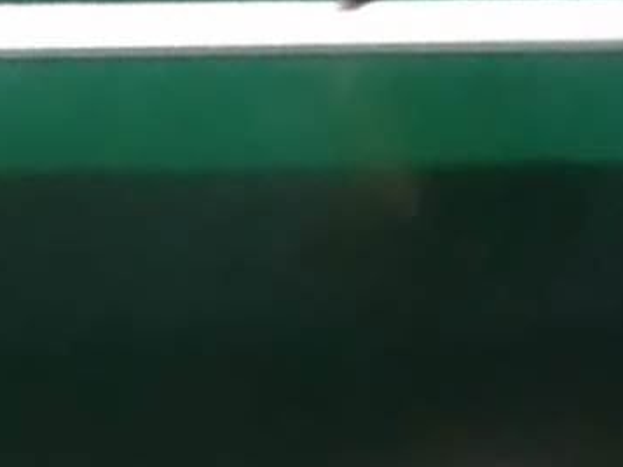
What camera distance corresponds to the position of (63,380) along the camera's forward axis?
751mm

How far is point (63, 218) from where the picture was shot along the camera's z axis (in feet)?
2.381

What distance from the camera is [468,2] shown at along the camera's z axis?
71.5 cm

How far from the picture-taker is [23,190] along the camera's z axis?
71.9cm

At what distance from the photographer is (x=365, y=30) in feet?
2.326

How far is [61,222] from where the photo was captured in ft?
2.381

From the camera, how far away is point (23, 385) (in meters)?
0.751

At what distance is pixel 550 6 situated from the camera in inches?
27.86
